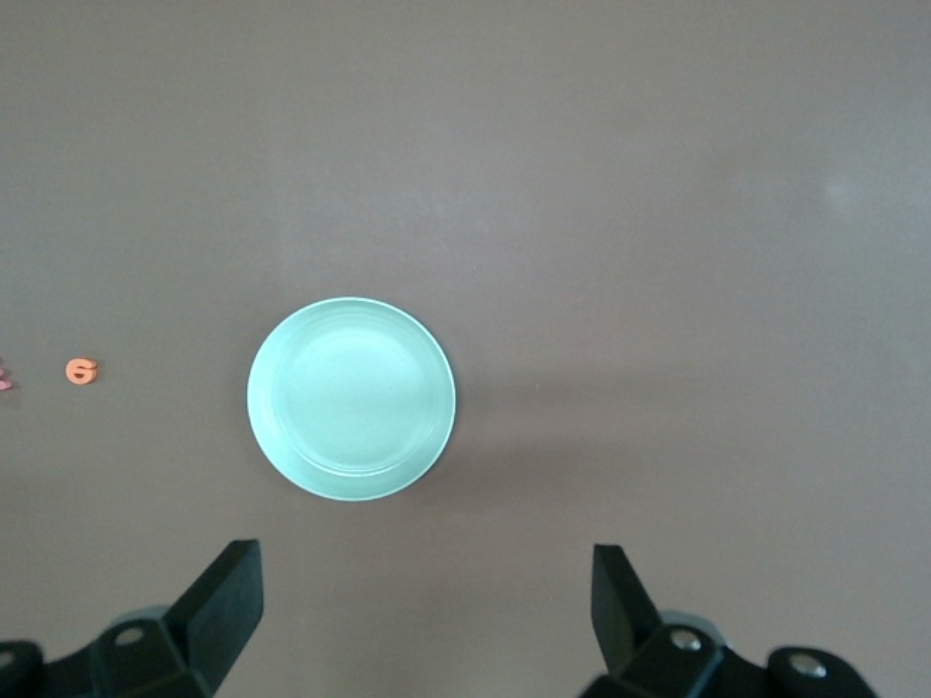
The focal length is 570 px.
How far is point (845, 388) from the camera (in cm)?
57.7
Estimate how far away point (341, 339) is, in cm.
55.5
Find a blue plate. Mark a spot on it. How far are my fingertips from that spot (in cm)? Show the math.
Where the fingertips would meet: pixel (432, 556), depth: about 16.4 cm
Blue plate: pixel (351, 391), depth: about 56.1 cm
Forward = object depth - fingertip depth = 56.1 - 16.4 = 39.7 cm
Right of the fingertips: about -10.6 cm
Down from the fingertips: about -1.9 cm
Total distance = sqrt(forward^2 + right^2 + down^2) = sqrt(39.7^2 + (-10.6)^2 + (-1.9)^2) = 41.1 cm
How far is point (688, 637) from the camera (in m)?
0.10
